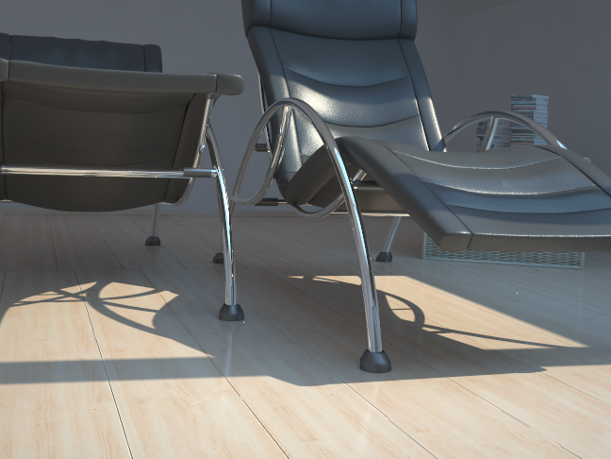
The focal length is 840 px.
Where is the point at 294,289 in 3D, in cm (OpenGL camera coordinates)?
(-4, -22, -302)

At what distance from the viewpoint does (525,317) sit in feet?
8.74

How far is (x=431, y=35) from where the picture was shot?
20.1 ft

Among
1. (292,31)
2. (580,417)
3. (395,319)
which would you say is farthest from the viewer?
(292,31)

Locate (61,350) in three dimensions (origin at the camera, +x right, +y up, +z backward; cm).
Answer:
(-59, -29, -206)

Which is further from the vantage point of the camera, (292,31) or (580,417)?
(292,31)

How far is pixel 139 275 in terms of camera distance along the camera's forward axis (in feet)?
10.5

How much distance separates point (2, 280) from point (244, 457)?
73.7 inches

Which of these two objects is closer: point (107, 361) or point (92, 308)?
point (107, 361)

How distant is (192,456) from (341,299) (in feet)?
4.87

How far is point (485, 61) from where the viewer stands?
5793 mm

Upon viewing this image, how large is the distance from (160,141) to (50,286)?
2.13 ft

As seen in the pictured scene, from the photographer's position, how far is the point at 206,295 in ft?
9.35

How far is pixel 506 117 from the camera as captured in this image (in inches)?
111

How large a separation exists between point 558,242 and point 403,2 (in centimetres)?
183

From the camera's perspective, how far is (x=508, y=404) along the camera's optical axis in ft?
5.74

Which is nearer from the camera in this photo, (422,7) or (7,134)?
(7,134)

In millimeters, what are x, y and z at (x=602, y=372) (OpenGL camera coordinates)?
(721, -347, -2030)

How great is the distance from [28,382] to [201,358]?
0.41 m

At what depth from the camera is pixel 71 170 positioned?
2.53 m

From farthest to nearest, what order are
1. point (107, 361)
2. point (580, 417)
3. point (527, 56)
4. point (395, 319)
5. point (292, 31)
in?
point (527, 56) → point (292, 31) → point (395, 319) → point (107, 361) → point (580, 417)

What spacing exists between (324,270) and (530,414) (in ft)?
6.08

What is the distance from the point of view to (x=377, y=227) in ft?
17.9
